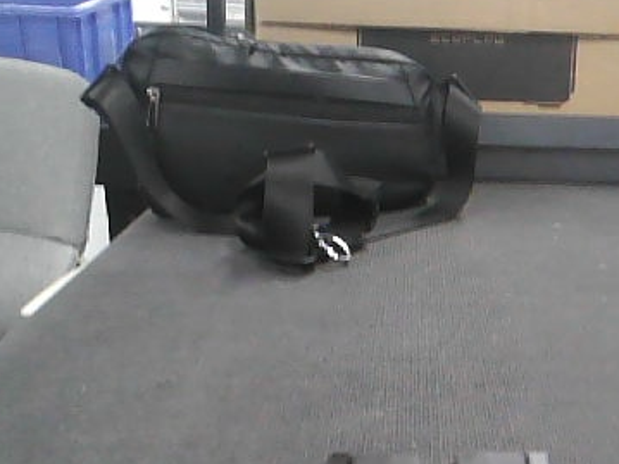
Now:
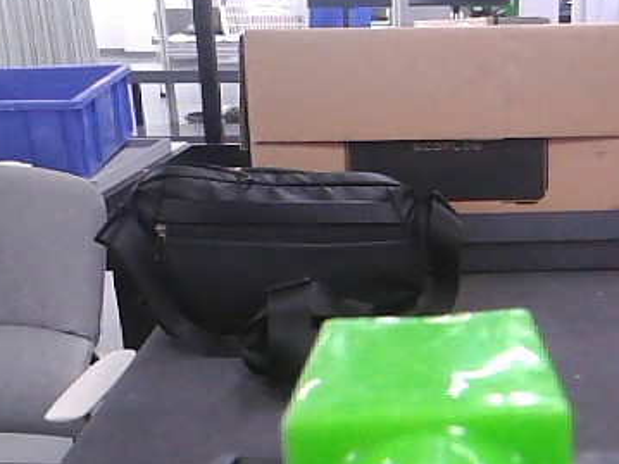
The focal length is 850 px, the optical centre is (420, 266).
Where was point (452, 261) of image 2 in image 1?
[467, 159]
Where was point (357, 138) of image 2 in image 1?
[371, 23]
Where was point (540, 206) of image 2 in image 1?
[564, 109]
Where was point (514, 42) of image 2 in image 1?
out of view
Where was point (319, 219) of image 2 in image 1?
[327, 94]
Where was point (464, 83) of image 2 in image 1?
out of view
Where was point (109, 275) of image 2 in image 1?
[100, 189]
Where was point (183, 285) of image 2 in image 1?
[175, 157]
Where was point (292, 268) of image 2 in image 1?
[294, 145]
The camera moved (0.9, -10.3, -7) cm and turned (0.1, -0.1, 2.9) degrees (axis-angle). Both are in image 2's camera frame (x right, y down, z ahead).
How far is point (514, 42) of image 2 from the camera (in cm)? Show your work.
Same point in image 1: out of view, so can't triangulate
Depth: about 94.2 cm
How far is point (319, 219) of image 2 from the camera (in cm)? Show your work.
Same point in image 1: (327, 94)
Lens distortion: small
With the camera's turn undone = (327, 94) rotated by (-0.1, 0.1, -2.9) degrees = (320, 100)
Parallax in y = 100 - 219 = -119 px
Pixels from centre = 100 - 266 = -166 px
Depth = (focal length * move down - pixels from centre * move ahead) / parallax = (850 * (-10.3) - (-166) * (-7)) / (-119) = (-8755 - 1162) / (-119) = -9917 / (-119) = 83.3 cm
